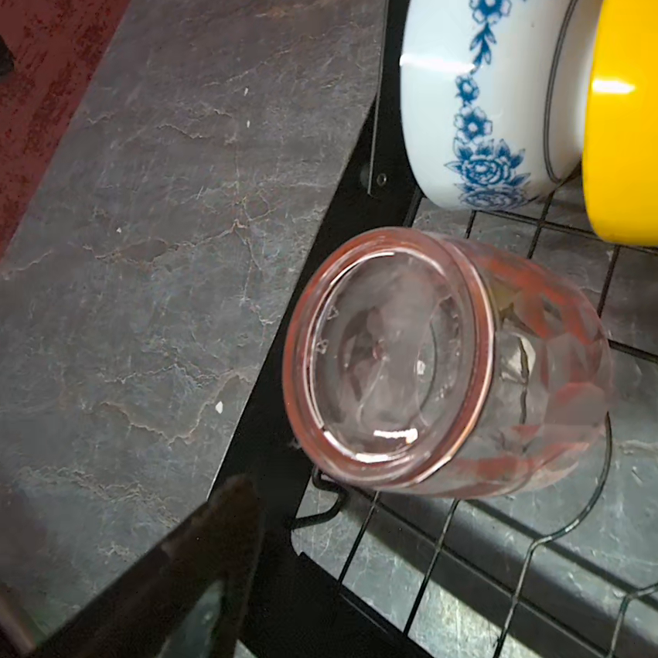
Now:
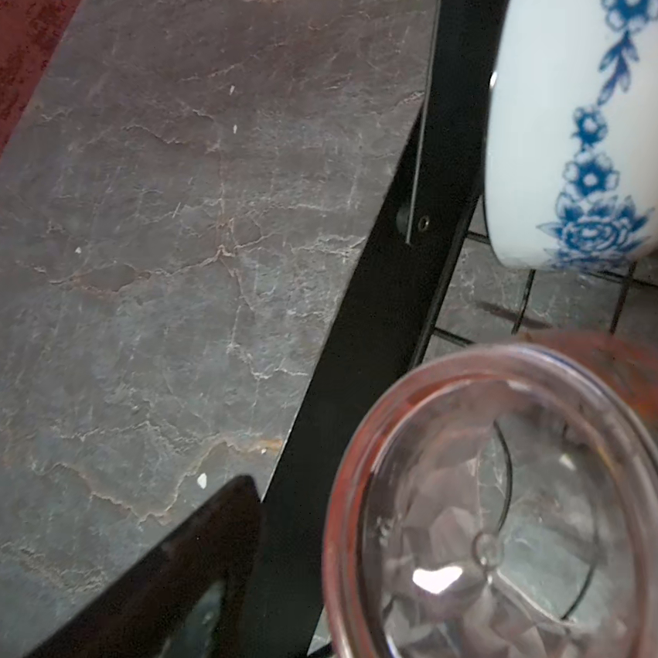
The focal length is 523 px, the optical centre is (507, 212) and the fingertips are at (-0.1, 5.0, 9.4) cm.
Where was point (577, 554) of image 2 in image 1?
[442, 362]
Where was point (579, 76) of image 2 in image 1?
[457, 55]
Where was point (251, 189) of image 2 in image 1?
[260, 172]
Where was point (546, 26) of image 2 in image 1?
[433, 22]
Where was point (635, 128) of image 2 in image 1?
[499, 90]
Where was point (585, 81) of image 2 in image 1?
[461, 58]
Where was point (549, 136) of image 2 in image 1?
[441, 97]
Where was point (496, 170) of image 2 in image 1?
[409, 124]
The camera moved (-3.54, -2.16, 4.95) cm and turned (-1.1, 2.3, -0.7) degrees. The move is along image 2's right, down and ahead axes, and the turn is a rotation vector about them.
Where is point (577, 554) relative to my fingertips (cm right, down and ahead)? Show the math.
In image 1: (442, 362)
Lens distortion: small
Corrected for the turn = (442, 362) rotated by (1.1, -2.3, 0.7) degrees = (419, 351)
Shift in y = 351 - 554 = -203 px
Pixels from centre = 351 - 212 = 139 px
Depth = (focal length * move down - pixels from centre * move ahead) / shift = (523 * (-2.16) - 139 * 4.95) / (-203) = (-1129.68 - 688.05) / (-203) = -1817.73 / (-203) = 9.0 cm
Right of the camera: about 1.2 cm
Down from the camera: about 5.5 cm
From the fingertips = (right, down, depth) - fingertips = (1.2, 5.5, 9.0) - (-0.1, 5.0, 9.4) = (1.3, 0.5, -0.4) cm
Between the fingers? yes
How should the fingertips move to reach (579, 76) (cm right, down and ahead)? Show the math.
In image 1: (457, 55)
Lens distortion: small
Corrected for the turn = (457, 55) rotated by (1.1, -2.3, 0.7) degrees = (437, 42)
Shift in x = 437 - 579 = -142 px
Pixels from centre = 437 - 507 = -70 px
Depth = (focal length * move right - pixels from centre * move ahead) / shift = (523 * (-3.54) - (-70) * 4.95) / (-142) = (-1851.42 - (-346.5)) / (-142) = -1504.92 / (-142) = 10.6 cm
Right of the camera: about 1.5 cm
Down from the camera: about -2.6 cm
From the fingertips = (right, down, depth) - fingertips = (1.5, -2.6, 10.6) - (-0.1, 5.0, 9.4) = (1.6, -7.6, 1.2) cm
Between the fingers? no
